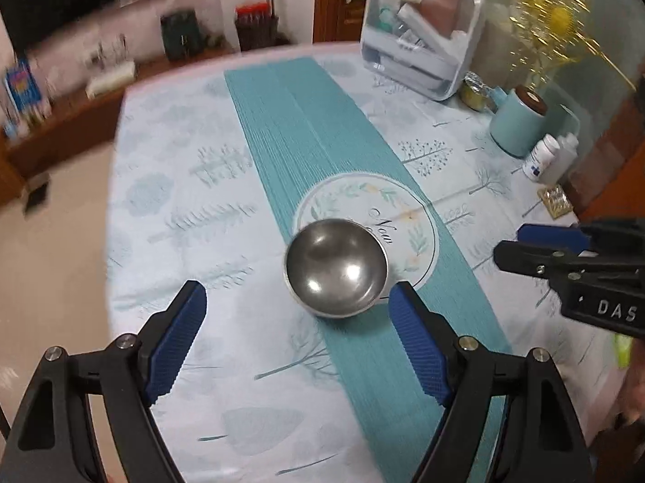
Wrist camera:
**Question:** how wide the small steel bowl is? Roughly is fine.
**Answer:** That'd be about 11 cm.

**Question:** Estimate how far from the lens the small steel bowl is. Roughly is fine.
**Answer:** The depth is 31 cm.

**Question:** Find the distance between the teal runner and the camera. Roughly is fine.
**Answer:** 47 cm.

